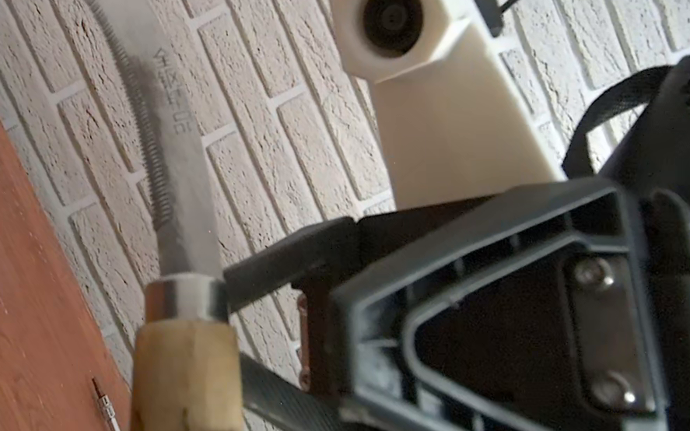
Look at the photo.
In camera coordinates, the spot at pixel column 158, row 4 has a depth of 54cm.
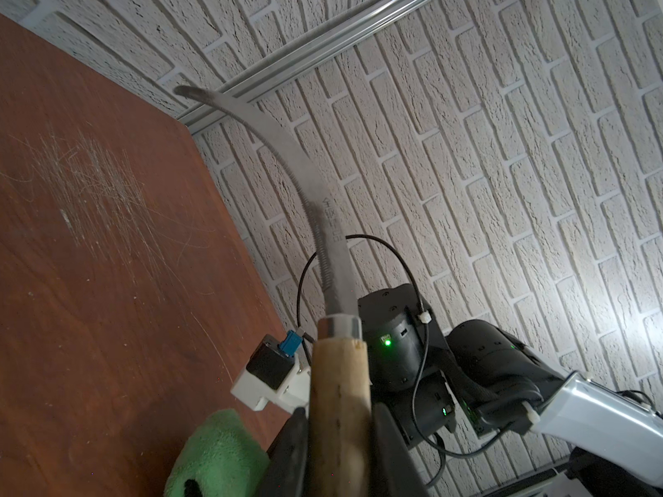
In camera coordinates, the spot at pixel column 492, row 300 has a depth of 59cm.
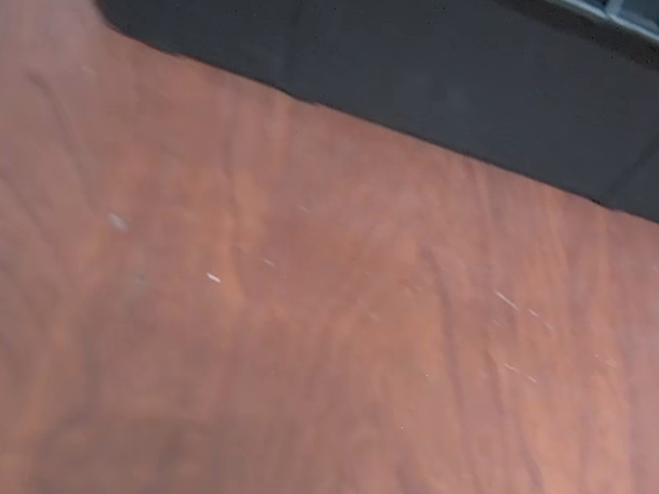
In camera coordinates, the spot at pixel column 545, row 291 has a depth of 29cm.
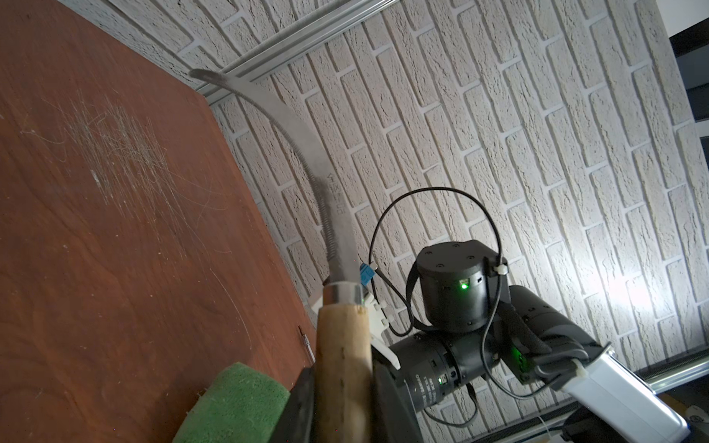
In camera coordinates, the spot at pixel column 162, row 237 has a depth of 27cm.
